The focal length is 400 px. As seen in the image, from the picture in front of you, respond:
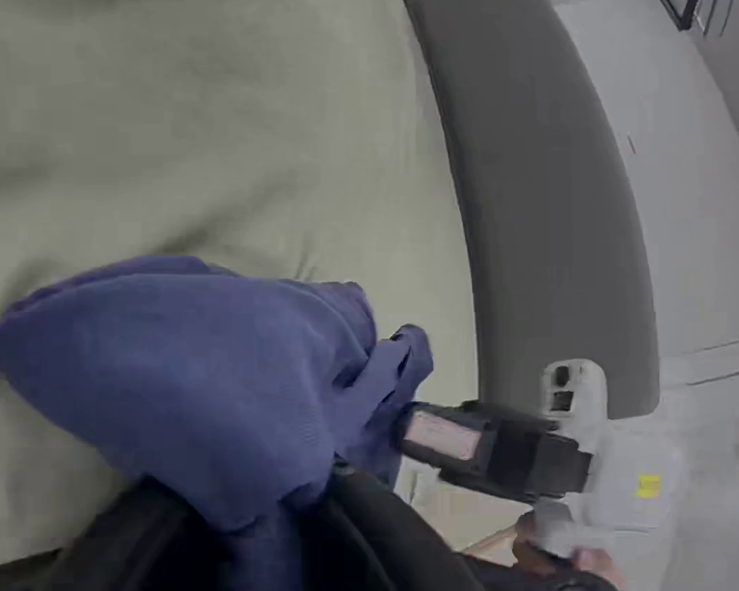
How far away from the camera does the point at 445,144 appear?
3.634 ft

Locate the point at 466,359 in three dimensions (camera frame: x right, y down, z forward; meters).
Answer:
(0.229, 0.148, 0.929)

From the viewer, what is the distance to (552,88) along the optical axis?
1039 millimetres

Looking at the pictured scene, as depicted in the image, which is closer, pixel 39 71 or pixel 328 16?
pixel 39 71

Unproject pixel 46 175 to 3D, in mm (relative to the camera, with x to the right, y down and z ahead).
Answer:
(-140, -53, 131)

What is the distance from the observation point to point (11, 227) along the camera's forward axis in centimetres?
11.5

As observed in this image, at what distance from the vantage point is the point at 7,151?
0.111m

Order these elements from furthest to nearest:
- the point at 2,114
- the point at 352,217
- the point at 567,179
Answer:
the point at 567,179 → the point at 352,217 → the point at 2,114

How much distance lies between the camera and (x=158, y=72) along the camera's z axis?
196mm

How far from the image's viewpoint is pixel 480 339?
1053 millimetres

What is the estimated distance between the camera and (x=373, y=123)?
534 millimetres

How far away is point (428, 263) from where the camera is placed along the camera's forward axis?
709 millimetres

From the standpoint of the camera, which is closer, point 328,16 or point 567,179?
point 328,16

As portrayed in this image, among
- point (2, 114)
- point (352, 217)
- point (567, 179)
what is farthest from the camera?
point (567, 179)

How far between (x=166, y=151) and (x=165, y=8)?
11.2cm

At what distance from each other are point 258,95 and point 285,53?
87 mm

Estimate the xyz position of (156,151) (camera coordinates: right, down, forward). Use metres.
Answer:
(-0.118, -0.083, 0.195)

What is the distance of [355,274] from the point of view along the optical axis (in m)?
0.428

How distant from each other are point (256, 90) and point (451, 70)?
1.089 meters

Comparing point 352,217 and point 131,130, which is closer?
point 131,130

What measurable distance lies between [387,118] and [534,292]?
64.0cm

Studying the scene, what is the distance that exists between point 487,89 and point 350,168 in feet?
2.998

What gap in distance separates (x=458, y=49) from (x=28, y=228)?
1.364 meters
